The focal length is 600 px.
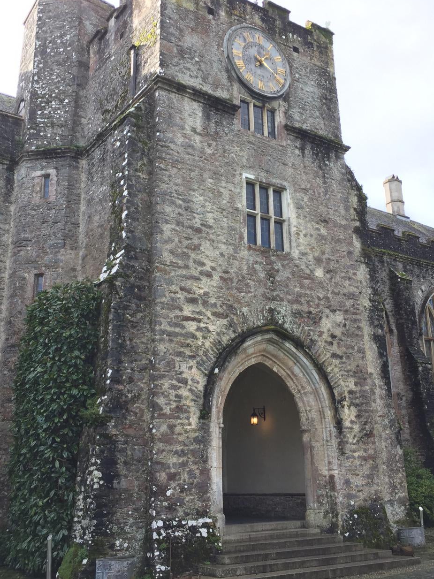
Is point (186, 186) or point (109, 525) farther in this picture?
point (186, 186)

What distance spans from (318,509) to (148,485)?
13.7ft

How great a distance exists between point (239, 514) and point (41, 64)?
517 inches

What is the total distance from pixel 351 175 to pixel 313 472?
748 cm

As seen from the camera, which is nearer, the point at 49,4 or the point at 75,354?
the point at 75,354

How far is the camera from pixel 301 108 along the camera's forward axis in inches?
591

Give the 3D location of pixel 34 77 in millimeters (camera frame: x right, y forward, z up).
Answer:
(-4784, 15505, 5555)

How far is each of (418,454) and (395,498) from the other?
5616mm

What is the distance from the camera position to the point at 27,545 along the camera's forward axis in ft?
34.7

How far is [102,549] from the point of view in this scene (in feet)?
31.6

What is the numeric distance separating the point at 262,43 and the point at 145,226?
6301 mm

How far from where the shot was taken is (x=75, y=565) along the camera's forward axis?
31.4ft

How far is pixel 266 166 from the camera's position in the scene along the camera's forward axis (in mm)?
13769

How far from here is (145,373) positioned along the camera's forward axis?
10.9m

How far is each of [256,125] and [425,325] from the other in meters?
11.7

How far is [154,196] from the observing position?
11771mm

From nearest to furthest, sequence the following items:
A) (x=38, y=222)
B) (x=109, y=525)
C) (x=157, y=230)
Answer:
(x=109, y=525), (x=157, y=230), (x=38, y=222)

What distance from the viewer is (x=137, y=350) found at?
1089 centimetres

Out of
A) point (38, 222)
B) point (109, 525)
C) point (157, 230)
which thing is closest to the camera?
point (109, 525)

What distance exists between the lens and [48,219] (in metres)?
14.2

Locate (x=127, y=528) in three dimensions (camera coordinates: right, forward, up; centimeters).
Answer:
(-145, 998, -390)

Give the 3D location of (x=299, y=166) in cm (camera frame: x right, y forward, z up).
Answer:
(201, 1443, 299)

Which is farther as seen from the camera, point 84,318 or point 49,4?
point 49,4
